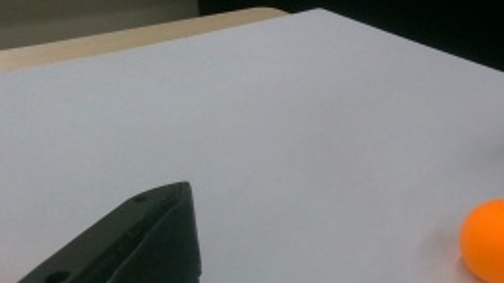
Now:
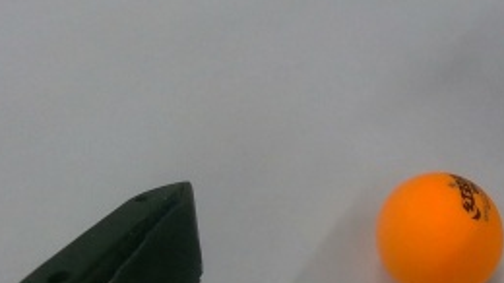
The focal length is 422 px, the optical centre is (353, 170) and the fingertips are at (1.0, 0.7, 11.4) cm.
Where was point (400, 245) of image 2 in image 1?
[479, 240]
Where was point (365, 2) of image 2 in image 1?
[432, 99]
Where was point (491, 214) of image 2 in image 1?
out of view
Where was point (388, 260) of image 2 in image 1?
[467, 254]
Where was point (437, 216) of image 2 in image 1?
out of view
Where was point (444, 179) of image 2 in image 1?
out of view
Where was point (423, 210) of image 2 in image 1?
[495, 218]
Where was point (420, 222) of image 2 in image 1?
[494, 224]
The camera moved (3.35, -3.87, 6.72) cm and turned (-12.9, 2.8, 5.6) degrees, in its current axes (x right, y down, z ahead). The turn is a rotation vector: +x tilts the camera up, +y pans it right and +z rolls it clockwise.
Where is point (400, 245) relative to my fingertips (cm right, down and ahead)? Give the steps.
Same point in image 1: (479, 240)
Lens distortion: small
With the camera's turn undone = (479, 240) rotated by (12.9, -2.8, -5.6) degrees = (457, 133)
Shift in y = 133 - 245 = -112 px
Pixels from centre = 133 - 170 = -37 px
Depth = (focal length * move down - pixels from centre * move ahead) / shift = (422 * (-3.87) - (-37) * 6.72) / (-112) = (-1633.14 - (-248.64)) / (-112) = -1384.5 / (-112) = 12.4 cm
Right of the camera = (x - centre x) * depth / focal length = (400 - 353) * 12.4 / 422 = 1.4 cm
Down from the camera = (y - centre y) * depth / focal length = (245 - 170) * 12.4 / 422 = 2.2 cm
From the fingertips = (right, down, depth) - fingertips = (1.4, 2.2, 12.4) - (1.0, 0.7, 11.4) = (0.4, 1.5, 1.0) cm
Would the fingertips close on that exact spot? maybe
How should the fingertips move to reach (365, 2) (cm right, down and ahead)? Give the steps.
Same point in image 1: (432, 99)
Lens distortion: small
With the camera's turn undone = (432, 99) rotated by (12.9, -2.8, -5.6) degrees = (403, -10)
Shift in x = 403 - 365 = 38 px
Pixels from centre = 403 - 353 = 50 px
Depth = (focal length * move right - pixels from centre * move ahead) / shift = (422 * 3.35 - 50 * 6.72) / 38 = (1413.7 - 336) / 38 = 1077.7 / 38 = 28.4 cm
Right of the camera = (x - centre x) * depth / focal length = (365 - 353) * 28.4 / 422 = 0.8 cm
Down from the camera = (y - centre y) * depth / focal length = (2 - 170) * 28.4 / 422 = -11.3 cm
From the fingertips = (right, down, depth) - fingertips = (0.8, -11.3, 28.4) - (1.0, 0.7, 11.4) = (-0.2, -12.0, 17.0) cm
Would the fingertips close on that exact spot? no
